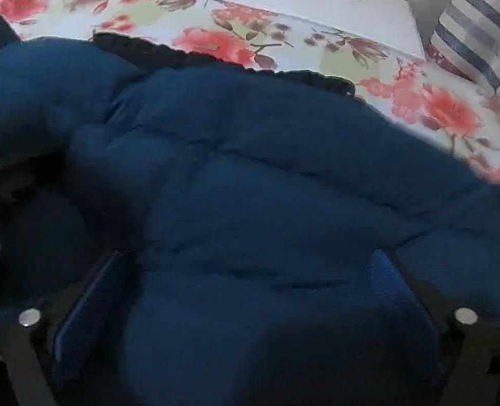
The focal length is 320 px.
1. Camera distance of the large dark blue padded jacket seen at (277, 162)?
I'd estimate 13.0 centimeters.
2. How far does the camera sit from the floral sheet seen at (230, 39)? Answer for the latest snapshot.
Roughly 27.0 centimeters from the viewpoint.
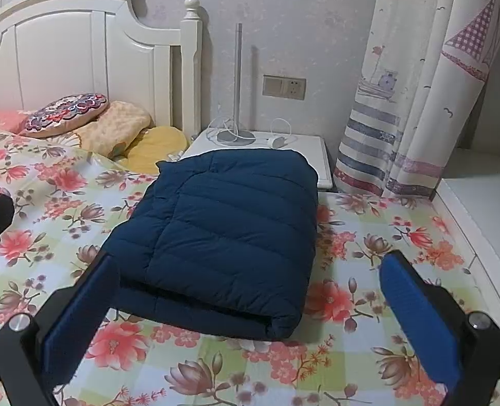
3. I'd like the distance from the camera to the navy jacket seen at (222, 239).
Roughly 37.4 centimeters.
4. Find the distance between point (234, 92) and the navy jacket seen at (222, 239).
My estimate is 100.8 centimeters.
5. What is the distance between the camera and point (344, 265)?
Depth: 48.6 centimeters.
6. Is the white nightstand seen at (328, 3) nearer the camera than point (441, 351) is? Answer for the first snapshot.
Nope.
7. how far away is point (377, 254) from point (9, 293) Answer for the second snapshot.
I get 59.7 centimeters.
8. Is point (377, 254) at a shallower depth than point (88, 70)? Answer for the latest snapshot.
Yep.
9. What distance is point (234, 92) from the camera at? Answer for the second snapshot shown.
The camera is 125.2 centimeters from point (234, 92).
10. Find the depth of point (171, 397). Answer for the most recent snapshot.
That's 29.2 centimeters.
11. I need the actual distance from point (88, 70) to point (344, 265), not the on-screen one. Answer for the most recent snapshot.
Estimated: 139.5 centimeters.
